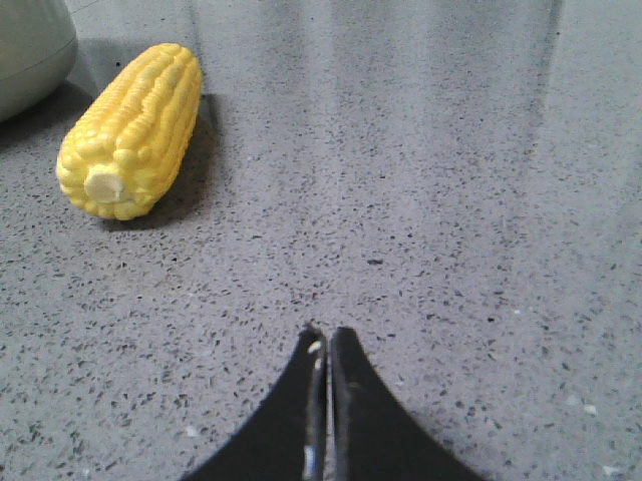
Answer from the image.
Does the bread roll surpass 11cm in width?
No bread roll in view, so I can't say.
